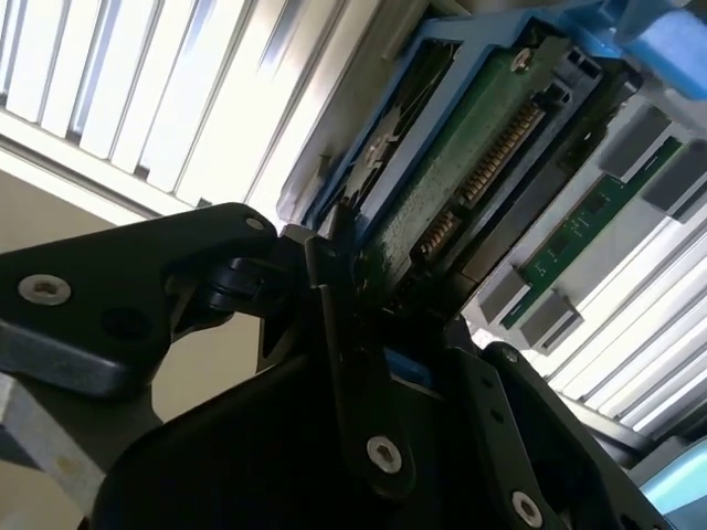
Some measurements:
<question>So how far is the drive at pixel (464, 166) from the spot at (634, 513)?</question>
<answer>around 7.8 centimeters</answer>
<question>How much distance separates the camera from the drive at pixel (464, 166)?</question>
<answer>around 10.4 centimeters</answer>
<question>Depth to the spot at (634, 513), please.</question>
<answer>around 8.1 centimeters</answer>
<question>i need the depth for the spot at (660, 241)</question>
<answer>around 27.1 centimeters</answer>
